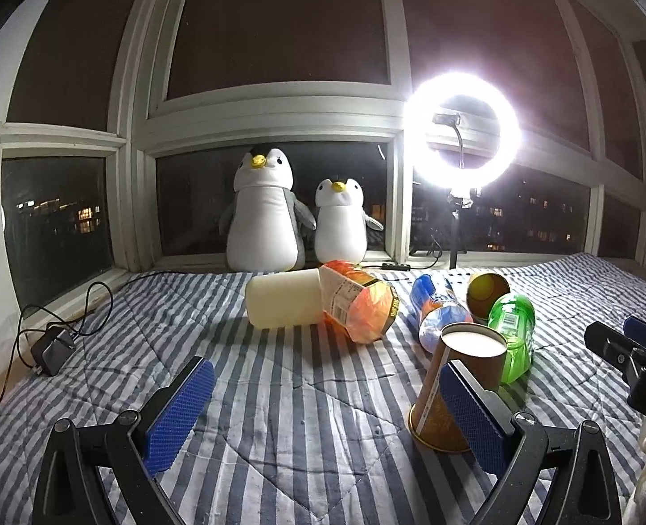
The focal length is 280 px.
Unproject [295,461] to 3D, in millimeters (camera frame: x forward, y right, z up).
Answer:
(158, -20, -142)

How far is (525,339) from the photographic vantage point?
0.680 ft

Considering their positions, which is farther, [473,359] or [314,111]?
[314,111]

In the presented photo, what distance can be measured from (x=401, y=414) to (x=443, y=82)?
1.869ft

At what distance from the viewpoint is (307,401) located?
0.224m

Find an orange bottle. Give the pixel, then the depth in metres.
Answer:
[361, 306], 0.293 metres

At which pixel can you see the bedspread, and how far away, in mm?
[281,411], 209 mm

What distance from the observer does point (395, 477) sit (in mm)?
141

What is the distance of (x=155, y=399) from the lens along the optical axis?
0.071 metres

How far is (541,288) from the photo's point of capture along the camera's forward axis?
456 mm

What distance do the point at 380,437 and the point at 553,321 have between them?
0.365 metres

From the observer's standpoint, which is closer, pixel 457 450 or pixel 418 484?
pixel 418 484

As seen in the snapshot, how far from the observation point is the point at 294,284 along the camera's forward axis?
339 mm

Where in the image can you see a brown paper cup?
[439,398]

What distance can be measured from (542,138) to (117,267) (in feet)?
4.280

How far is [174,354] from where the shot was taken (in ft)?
0.918

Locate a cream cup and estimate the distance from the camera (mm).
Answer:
[281, 304], 335 mm

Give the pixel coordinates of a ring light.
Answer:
(464, 130)

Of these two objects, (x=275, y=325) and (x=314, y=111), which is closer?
(x=275, y=325)

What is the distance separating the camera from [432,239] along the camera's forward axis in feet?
2.155

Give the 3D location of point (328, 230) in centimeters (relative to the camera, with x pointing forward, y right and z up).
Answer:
(59.2, 1.2, 6.8)

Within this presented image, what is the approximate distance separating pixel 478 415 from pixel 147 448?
10.3 cm
